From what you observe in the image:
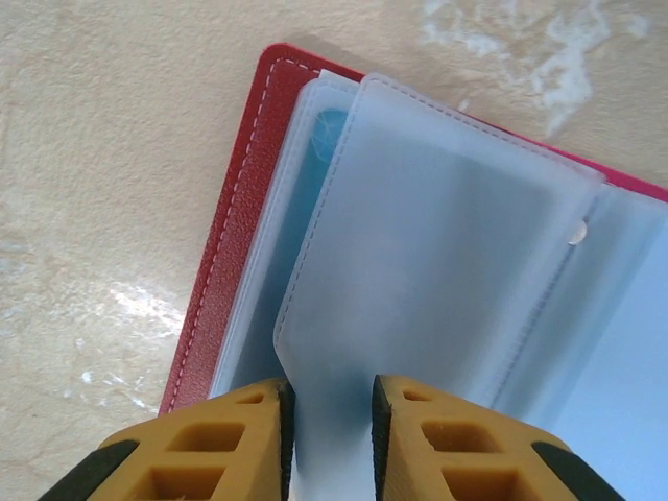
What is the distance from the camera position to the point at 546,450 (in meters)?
0.06

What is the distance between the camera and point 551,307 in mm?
103

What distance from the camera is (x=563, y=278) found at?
0.333ft

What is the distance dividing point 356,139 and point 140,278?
0.07 meters

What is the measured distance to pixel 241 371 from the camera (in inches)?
4.15

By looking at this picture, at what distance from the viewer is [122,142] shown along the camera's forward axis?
0.10m

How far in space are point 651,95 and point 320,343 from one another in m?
0.09

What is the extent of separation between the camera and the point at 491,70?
0.09m

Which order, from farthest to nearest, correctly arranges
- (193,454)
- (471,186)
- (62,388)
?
(62,388) → (471,186) → (193,454)

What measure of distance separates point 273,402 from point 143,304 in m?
0.05

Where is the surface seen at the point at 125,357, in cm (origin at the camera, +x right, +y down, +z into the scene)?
(-5.6, 3.0, 11.1)

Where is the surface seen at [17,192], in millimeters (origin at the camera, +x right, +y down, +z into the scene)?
(-78, -14, 102)

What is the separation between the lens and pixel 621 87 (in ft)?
0.30

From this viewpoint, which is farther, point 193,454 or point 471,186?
point 471,186

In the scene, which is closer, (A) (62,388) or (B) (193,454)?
(B) (193,454)

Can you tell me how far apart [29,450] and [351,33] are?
5.64 inches

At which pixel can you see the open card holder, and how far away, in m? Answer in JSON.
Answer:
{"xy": [240, 230], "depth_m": 0.100}

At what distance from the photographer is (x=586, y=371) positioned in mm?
107
